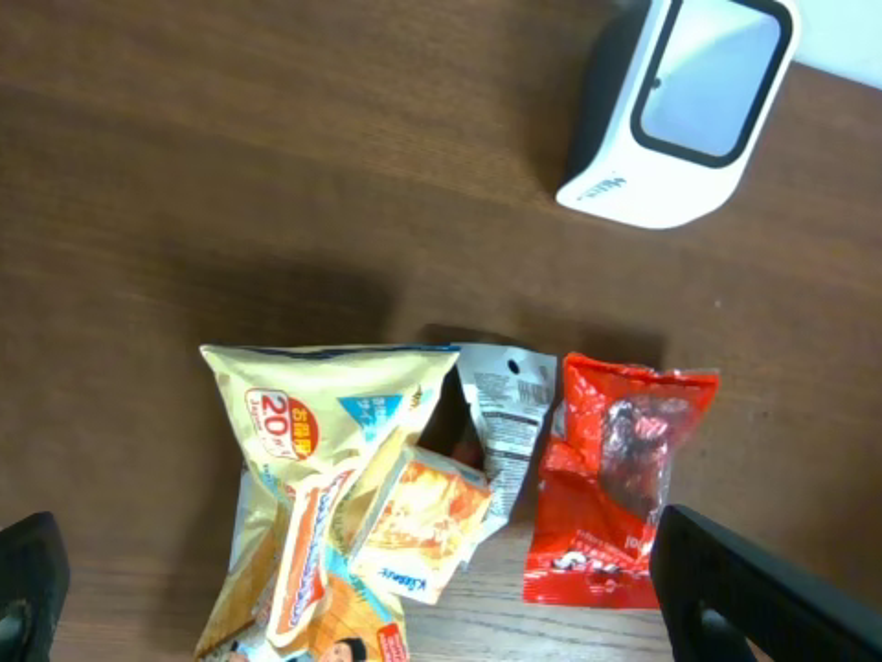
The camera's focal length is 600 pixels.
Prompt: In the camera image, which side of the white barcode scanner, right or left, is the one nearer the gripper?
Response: left

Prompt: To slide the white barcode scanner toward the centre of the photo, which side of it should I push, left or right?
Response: right

